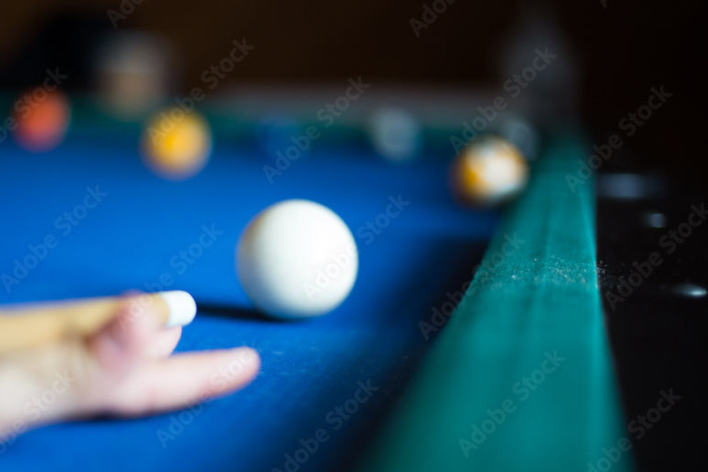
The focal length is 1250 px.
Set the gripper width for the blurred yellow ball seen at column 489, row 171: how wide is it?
roughly 5.1 centimetres
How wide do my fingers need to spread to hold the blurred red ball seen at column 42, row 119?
Something like 5.9 centimetres.
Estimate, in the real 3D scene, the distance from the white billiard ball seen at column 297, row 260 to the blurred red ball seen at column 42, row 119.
About 55.5 centimetres, straight-line.
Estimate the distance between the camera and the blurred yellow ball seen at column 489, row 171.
Estimated at 82.9 centimetres.
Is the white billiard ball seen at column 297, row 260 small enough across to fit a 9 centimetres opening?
Yes.
